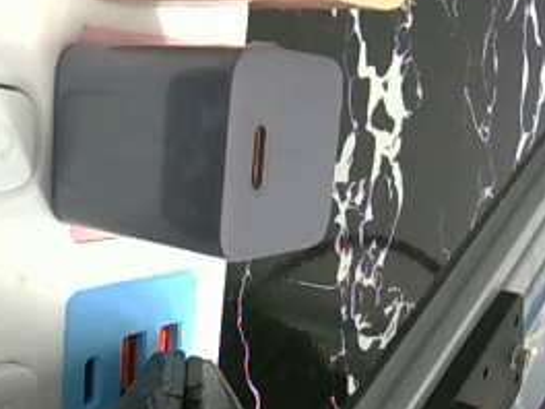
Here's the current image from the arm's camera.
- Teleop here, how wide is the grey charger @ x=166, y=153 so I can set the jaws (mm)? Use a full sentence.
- The grey charger @ x=166, y=153 is approximately 26 millimeters in width.
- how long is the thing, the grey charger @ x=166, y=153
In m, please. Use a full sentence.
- In the real world, the longest dimension of the grey charger @ x=166, y=153 is about 0.042 meters.
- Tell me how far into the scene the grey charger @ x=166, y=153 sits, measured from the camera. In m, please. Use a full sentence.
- Along the camera's viewing axis, the grey charger @ x=166, y=153 is 0.108 meters out.
